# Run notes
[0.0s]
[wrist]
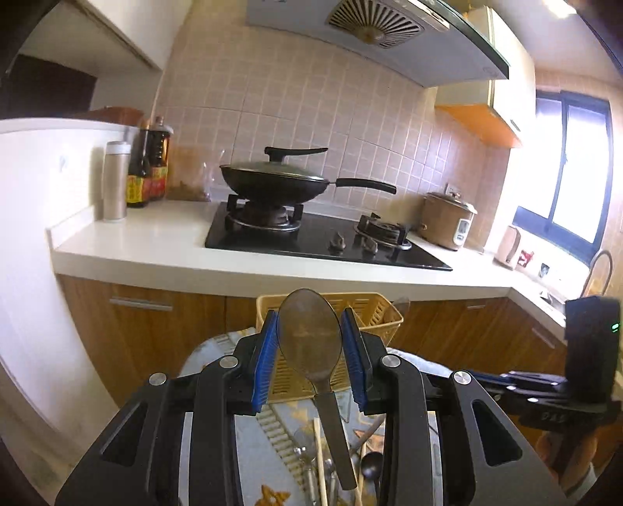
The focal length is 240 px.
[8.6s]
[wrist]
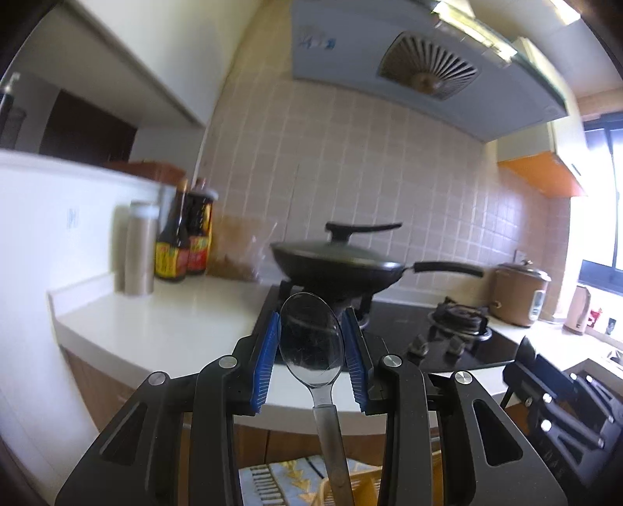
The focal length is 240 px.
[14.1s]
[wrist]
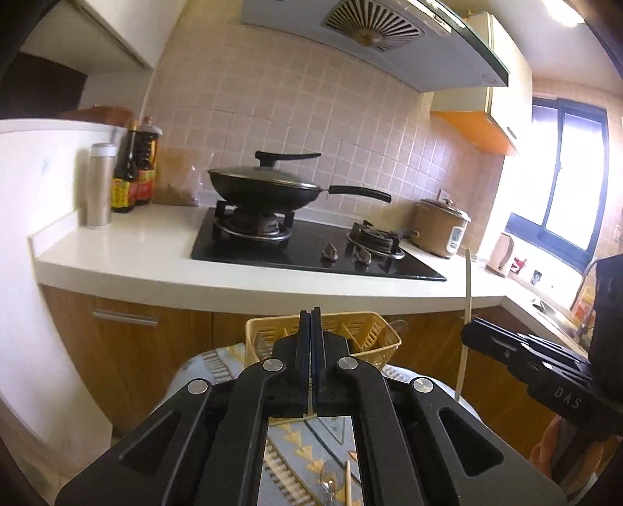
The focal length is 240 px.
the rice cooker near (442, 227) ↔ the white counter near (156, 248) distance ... 106.5 centimetres
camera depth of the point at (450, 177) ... 114.8 centimetres
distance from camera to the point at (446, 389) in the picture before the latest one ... 6.7 centimetres
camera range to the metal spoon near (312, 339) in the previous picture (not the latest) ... 12.5 centimetres
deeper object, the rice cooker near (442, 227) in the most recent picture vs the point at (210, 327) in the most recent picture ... the rice cooker near (442, 227) in the most recent picture
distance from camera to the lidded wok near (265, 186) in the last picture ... 50.2 centimetres
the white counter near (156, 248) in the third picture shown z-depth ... 40.6 centimetres
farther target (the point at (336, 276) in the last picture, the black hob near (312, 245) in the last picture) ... the black hob near (312, 245) in the last picture
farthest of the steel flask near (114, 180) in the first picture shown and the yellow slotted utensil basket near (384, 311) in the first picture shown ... the steel flask
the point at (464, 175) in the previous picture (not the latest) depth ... 81.3 centimetres
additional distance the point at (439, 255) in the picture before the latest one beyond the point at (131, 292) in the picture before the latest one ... 45.3 centimetres
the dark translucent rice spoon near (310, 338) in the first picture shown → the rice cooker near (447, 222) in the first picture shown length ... 106.7 centimetres
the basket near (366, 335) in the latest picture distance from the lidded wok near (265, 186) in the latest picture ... 36.7 centimetres
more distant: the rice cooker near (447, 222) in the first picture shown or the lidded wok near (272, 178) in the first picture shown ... the rice cooker
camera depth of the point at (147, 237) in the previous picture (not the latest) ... 40.5 centimetres
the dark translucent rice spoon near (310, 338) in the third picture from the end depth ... 12.0 centimetres
